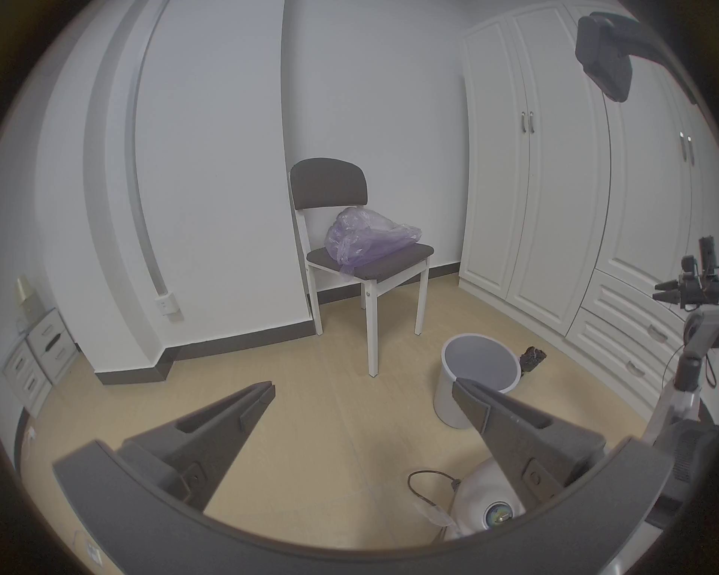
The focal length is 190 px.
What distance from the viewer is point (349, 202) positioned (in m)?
0.836

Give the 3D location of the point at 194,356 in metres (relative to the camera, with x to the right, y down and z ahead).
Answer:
(-0.838, 0.351, 0.772)

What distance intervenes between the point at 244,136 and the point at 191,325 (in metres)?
0.842

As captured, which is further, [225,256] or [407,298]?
[407,298]

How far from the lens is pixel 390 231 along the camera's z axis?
68.0 cm

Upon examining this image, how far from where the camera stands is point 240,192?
61.4 cm

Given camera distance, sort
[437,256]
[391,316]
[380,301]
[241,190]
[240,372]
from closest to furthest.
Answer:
[241,190] < [240,372] < [391,316] < [380,301] < [437,256]

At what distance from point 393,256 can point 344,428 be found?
58.1 centimetres

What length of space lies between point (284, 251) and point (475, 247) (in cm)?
111.7

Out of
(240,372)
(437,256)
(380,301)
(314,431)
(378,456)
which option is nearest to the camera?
(378,456)

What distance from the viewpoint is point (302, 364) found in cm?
78.3

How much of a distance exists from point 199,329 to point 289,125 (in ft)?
3.565

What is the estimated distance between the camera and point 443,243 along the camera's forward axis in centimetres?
140.3

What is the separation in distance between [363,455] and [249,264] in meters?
0.794

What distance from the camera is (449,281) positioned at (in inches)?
56.30

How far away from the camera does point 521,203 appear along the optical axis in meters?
0.748

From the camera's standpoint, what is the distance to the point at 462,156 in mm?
1147

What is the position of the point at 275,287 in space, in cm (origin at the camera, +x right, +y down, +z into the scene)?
(-36.4, -0.1, 80.4)

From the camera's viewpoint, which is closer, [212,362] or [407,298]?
[212,362]

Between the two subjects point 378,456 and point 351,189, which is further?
point 351,189

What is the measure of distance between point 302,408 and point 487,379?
64.2 centimetres

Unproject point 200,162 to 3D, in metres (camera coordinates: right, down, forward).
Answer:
(-0.586, -0.465, 0.511)

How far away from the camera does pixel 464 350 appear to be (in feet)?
1.863
